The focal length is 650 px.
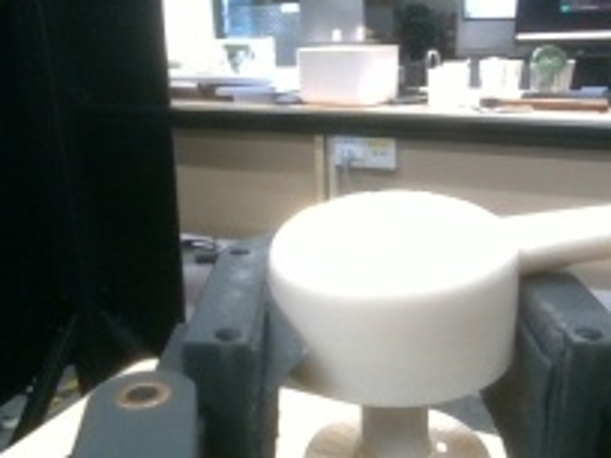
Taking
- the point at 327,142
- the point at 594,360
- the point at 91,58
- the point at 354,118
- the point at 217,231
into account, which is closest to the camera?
the point at 594,360

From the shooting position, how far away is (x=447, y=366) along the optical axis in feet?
0.265

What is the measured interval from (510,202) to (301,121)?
0.602 metres

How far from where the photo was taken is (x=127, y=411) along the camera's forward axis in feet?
0.221

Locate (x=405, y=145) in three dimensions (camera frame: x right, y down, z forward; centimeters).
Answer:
(25.7, -21.3, 166.2)

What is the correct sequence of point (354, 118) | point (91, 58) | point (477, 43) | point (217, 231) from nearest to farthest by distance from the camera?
point (354, 118)
point (91, 58)
point (217, 231)
point (477, 43)

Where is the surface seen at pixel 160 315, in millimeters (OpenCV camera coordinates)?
(-340, 205, 1533)

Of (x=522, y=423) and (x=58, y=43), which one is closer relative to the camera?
(x=522, y=423)

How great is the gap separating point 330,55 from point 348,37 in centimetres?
387.5

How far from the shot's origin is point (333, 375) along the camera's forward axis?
0.083 metres

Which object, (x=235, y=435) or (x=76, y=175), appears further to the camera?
(x=76, y=175)

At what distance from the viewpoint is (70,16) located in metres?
1.378

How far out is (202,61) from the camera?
210.4cm

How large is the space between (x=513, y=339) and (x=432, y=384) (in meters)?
0.016

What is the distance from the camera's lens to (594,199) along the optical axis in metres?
1.434

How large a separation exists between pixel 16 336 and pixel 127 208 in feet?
1.353

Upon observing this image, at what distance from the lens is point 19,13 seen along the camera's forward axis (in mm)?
1344

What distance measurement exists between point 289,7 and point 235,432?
18.712 feet

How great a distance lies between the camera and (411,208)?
101 mm

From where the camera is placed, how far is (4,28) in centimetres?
137.7

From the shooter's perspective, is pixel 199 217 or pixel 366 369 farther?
pixel 199 217

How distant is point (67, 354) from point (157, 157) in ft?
1.736

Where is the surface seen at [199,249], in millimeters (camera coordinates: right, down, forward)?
(-455, 92, 2816)
